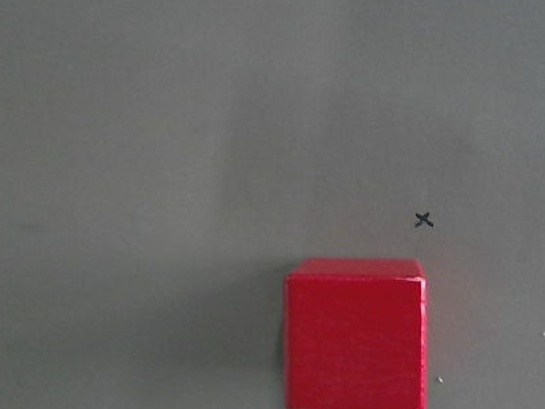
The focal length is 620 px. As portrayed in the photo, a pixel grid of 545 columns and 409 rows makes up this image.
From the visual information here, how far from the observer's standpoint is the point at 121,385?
281 millimetres

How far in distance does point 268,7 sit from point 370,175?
0.271 feet

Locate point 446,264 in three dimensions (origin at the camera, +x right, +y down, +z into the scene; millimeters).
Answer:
(72, 25, 253)

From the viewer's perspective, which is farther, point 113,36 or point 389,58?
point 113,36

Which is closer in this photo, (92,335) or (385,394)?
(385,394)

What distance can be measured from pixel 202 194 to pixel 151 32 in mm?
72

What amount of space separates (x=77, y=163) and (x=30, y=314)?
2.80 inches

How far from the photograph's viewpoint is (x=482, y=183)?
0.250m

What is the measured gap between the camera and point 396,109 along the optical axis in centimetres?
25.6

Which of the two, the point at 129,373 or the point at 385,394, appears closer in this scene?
the point at 385,394

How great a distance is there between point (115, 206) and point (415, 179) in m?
0.130

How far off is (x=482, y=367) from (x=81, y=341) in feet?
0.575

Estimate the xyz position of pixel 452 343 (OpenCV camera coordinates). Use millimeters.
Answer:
(75, 58, 254)

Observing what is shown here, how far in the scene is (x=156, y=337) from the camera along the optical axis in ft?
0.910

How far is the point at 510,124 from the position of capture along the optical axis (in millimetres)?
247

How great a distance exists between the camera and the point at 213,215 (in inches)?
10.68

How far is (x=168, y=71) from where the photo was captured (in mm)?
273

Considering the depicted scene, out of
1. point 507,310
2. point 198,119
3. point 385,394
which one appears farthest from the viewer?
point 198,119

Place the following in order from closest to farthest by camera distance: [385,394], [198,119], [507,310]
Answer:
1. [385,394]
2. [507,310]
3. [198,119]

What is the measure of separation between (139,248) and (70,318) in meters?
0.045

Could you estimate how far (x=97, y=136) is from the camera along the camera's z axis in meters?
0.280

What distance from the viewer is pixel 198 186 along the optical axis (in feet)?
0.893

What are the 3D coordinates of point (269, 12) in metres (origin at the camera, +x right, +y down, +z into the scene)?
(-0.001, -0.080, 0.265)
